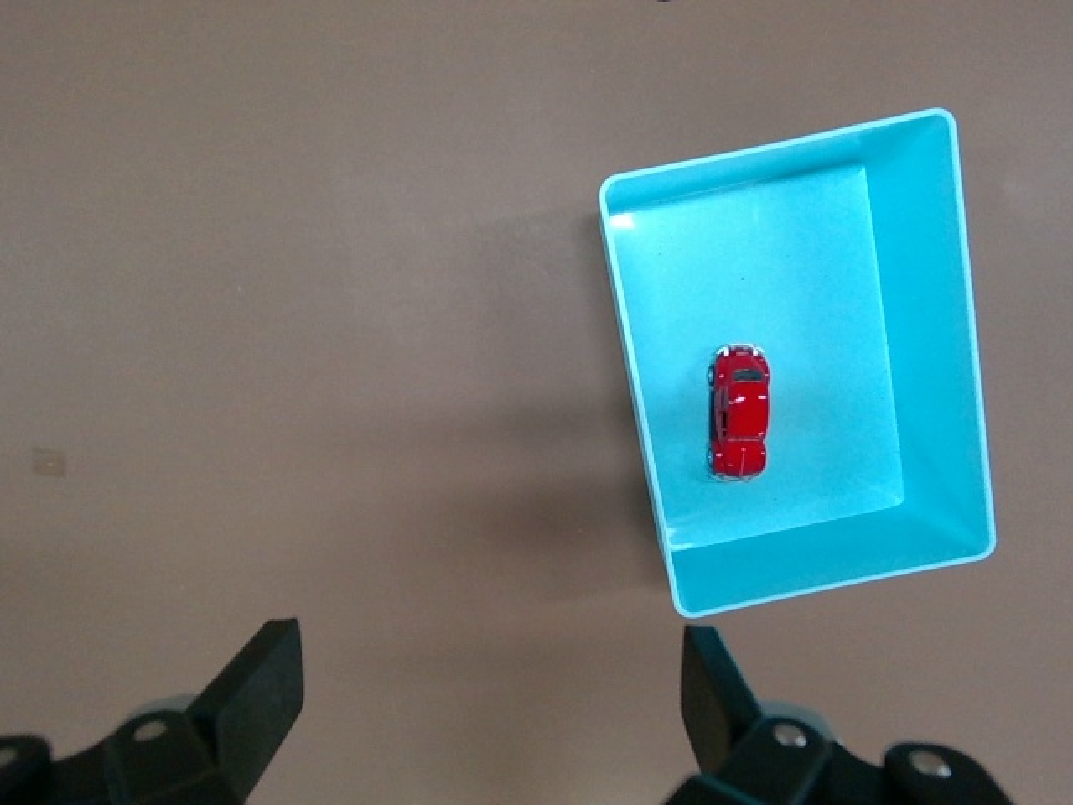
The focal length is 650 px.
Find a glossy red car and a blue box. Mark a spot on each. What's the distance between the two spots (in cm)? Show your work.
Glossy red car: at (740, 376), depth ≈ 51.7 cm
Blue box: at (817, 250), depth ≈ 53.4 cm
Difference across the image ≈ 12.6 cm
Depth difference = 53.4 - 51.7 = 1.7 cm
Total distance = sqrt(difference across the image^2 + depth difference^2) = sqrt(12.6^2 + 1.7^2) = 12.7 cm
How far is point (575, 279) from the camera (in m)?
0.54
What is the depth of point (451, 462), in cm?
55.8
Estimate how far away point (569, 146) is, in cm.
52.2
